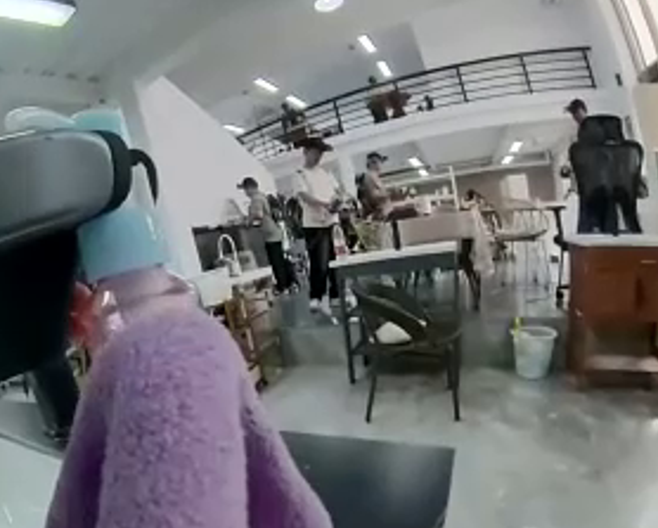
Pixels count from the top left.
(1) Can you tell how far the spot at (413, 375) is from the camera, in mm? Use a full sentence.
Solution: In this image, the depth of the spot at (413, 375) is roughly 2401 millimeters.
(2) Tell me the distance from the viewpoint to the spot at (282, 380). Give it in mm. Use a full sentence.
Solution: Measured from the camera, the spot at (282, 380) is 2585 millimeters away.
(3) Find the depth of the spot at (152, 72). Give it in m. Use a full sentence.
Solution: The distance between the lens and the spot at (152, 72) is 2.899 meters.
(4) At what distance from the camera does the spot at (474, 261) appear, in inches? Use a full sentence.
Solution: From where the picture was taken, the spot at (474, 261) is about 104.7 inches away.
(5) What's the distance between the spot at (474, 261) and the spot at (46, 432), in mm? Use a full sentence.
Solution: The vector from the spot at (474, 261) to the spot at (46, 432) has a length of 2716 millimeters.
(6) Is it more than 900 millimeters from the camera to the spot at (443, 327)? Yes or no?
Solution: yes
